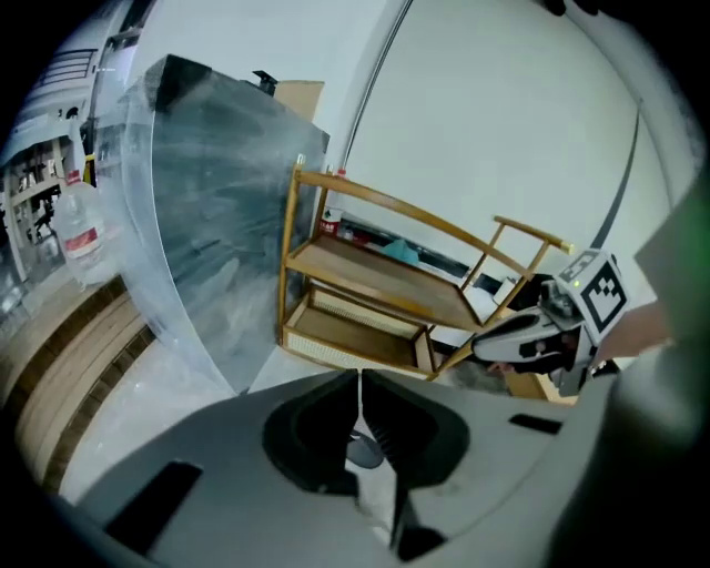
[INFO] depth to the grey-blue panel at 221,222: 22.3 cm
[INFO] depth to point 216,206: 20.1 cm
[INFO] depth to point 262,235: 35.2 cm
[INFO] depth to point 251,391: 50.2 cm
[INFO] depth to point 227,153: 17.2 cm
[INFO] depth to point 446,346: 95.4 cm
